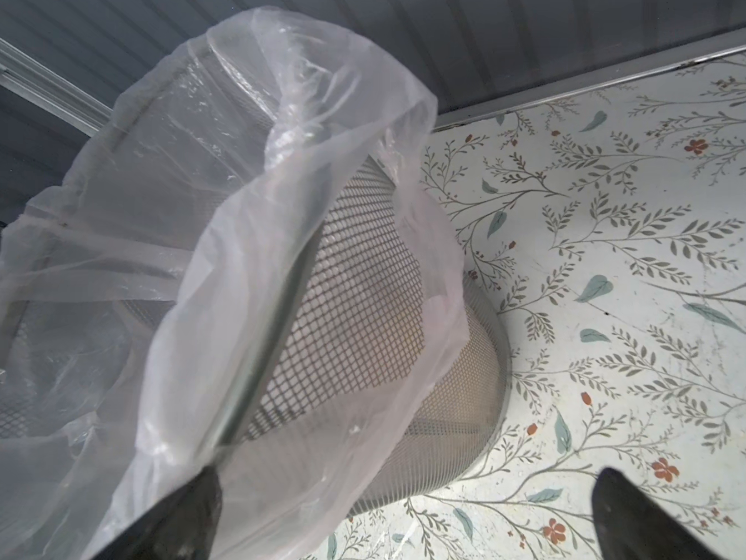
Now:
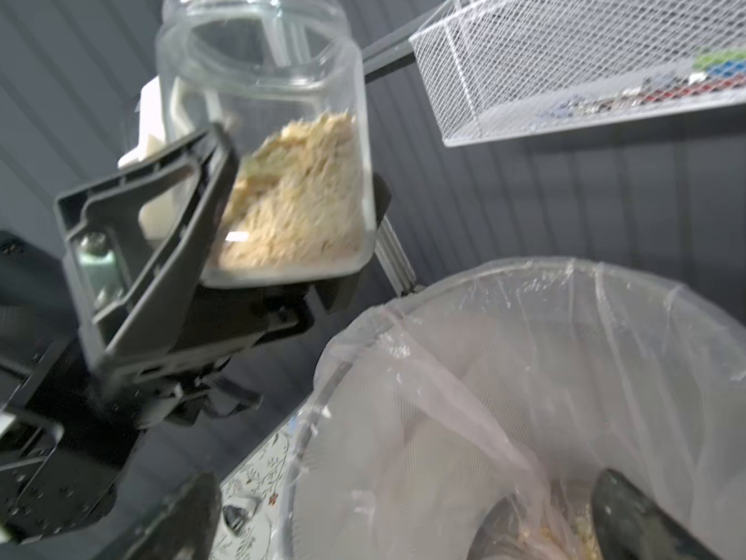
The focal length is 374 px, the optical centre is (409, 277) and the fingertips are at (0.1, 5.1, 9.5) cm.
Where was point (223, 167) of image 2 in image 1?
out of view
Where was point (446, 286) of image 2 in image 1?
[90, 154]
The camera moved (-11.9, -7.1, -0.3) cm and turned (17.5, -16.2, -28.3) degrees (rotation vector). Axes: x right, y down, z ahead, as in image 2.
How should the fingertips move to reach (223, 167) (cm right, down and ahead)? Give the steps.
In image 1: out of view, so can't triangulate
Depth: about 11.7 cm
Right of the camera: about -5.8 cm
Down from the camera: about -3.2 cm
Offset = (right, down, depth) - fingertips = (-5.8, -3.2, 11.7) - (0.1, 5.1, 9.5) = (-5.9, -8.3, 2.2) cm
Is that point where the fingertips would close? no
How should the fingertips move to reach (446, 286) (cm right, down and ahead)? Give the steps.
In image 1: (90, 154)
Lens distortion: small
Without the rotation = (90, 154) rotated by (-17.5, 16.2, 28.3) degrees = (302, 195)
Parallax in x = 302 - 446 = -144 px
Pixels from centre = 302 - 409 = -107 px
Depth = (focal length * move right - pixels from centre * move ahead) / parallax = (374 * (-11.9) - (-107) * (-0.3)) / (-144) = (-4450.6 - 32.1) / (-144) = -4482.7 / (-144) = 31.1 cm
Right of the camera = (x - centre x) * depth / focal length = (446 - 409) * 31.1 / 374 = 3.1 cm
Down from the camera = (y - centre y) * depth / focal length = (286 - 277) * 31.1 / 374 = 0.7 cm
Offset = (right, down, depth) - fingertips = (3.1, 0.7, 31.1) - (0.1, 5.1, 9.5) = (3.0, -4.4, 21.6) cm
Is that point where the fingertips would close? no
